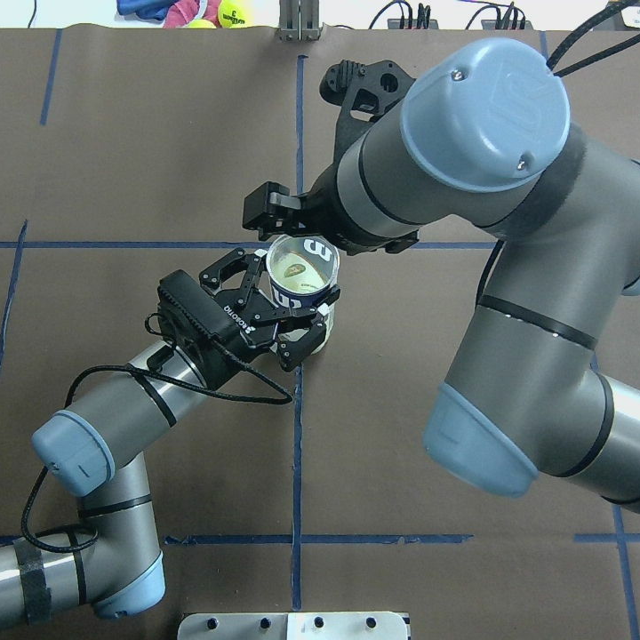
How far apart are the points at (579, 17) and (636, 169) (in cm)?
101.0
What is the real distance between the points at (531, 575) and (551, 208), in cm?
54.9
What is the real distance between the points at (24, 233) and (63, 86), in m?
0.260
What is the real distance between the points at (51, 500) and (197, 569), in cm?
20.2
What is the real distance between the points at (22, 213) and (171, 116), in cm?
26.9
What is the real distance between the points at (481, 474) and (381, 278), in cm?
53.4
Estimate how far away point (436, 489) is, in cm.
78.3
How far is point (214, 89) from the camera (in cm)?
99.2
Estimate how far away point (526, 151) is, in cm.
31.3
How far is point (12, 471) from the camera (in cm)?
78.3
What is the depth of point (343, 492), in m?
0.778
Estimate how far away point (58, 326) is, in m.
0.851
